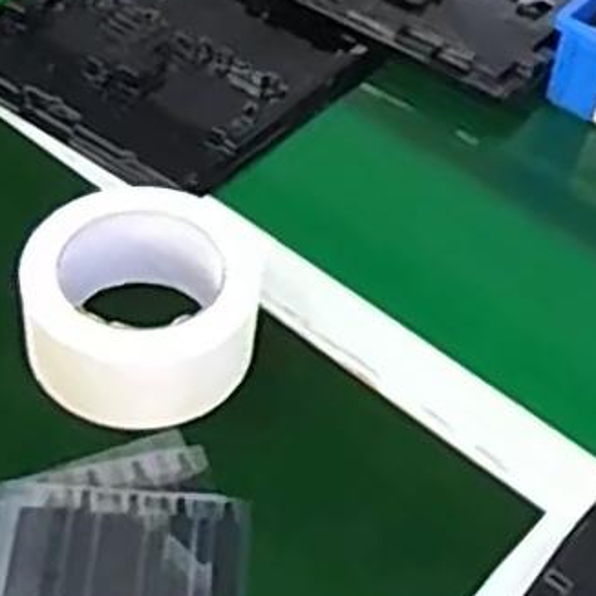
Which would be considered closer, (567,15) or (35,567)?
(35,567)

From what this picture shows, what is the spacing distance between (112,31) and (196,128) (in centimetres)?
10.8

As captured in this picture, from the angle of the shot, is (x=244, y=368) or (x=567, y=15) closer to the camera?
(x=244, y=368)

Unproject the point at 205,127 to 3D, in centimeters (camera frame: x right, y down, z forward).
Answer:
(-5.6, -10.4, 68.6)

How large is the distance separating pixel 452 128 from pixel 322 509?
329 millimetres

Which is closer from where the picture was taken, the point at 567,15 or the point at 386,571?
the point at 386,571

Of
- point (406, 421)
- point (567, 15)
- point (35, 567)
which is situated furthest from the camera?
point (567, 15)

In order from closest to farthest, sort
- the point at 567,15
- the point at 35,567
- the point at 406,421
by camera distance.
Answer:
the point at 35,567 → the point at 406,421 → the point at 567,15

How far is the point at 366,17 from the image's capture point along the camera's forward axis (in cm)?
75.8

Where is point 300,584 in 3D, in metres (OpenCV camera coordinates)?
(0.001, 0.123, 0.491)

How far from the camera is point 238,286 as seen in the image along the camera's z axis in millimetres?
534

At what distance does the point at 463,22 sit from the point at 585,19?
86mm

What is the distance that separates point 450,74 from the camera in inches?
29.02

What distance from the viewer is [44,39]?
734mm

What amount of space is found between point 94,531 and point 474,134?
39.0 centimetres

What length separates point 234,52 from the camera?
737 mm

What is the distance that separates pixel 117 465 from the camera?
521mm

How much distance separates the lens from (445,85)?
2.433ft

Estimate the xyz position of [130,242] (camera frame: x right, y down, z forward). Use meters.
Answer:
(-0.086, -0.029, 0.577)

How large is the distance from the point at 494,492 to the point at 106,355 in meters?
0.19

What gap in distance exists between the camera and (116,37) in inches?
28.84

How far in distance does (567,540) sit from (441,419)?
82mm

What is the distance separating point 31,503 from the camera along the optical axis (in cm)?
50.3
